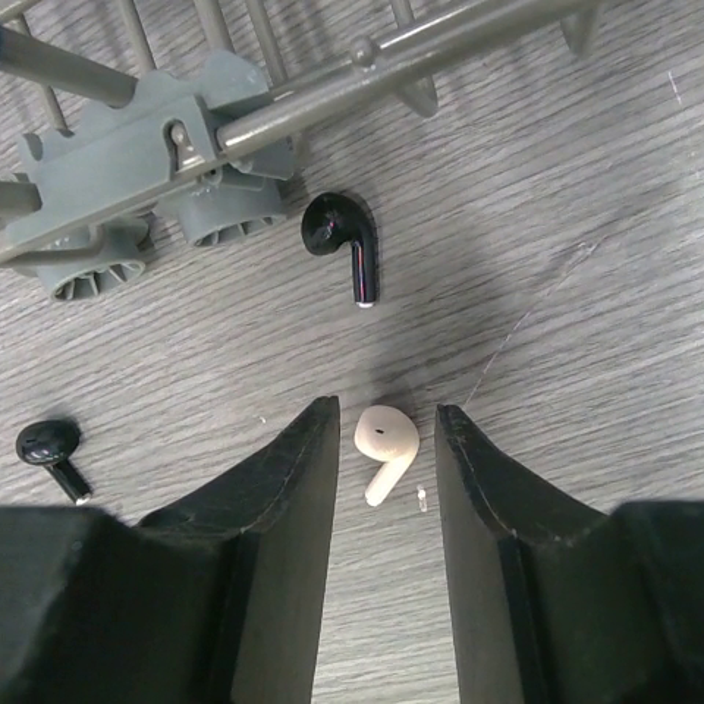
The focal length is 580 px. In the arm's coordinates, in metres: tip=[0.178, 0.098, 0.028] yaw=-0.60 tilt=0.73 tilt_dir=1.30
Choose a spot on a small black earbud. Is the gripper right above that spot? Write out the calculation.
Small black earbud: pixel (336, 220)
Going straight down, the gripper lands at: (400, 404)
Gap right in the image ≈ -0.016 m
Gap up in the image ≈ 0.051 m
Image right, in the arm's axes = (cos(yaw), sin(yaw)) = (cos(-0.60), sin(-0.60)) = (0.825, -0.565)
Image up, in the arm's axes = (-sin(yaw), cos(yaw)) = (0.565, 0.825)
Move = gap right * image right + gap up * image up = -0.016 * (0.825, -0.565) + 0.051 * (0.565, 0.825) = (0.016, 0.051) m
Goal = tip + move = (0.178, 0.098) + (0.016, 0.051) = (0.194, 0.149) m
Length of the move = sqrt(0.016^2 + 0.051^2) = 0.053 m
Lined up (within 0.02 m)? 0.053 >= 0.02, so no
